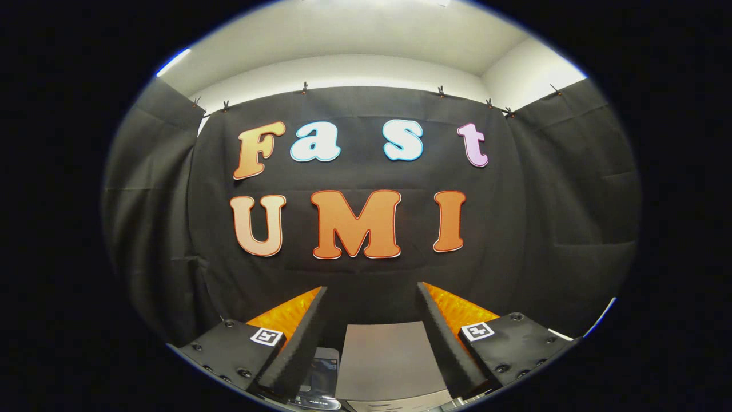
Operator: Judging from the image, how far is the spot at pixel column 376, row 313 from the spot at pixel column 247, row 186, in centimetres?
Robot: about 76.6 cm
Operator: From the camera, how far is the spot at pixel column 425, row 121, in centimetres?
Robot: about 66.8 cm
Operator: Roughly how far is the spot at pixel column 369, row 192 from the spot at pixel column 287, row 243 in the actual scene, in centimetres?
Robot: about 36.2 cm
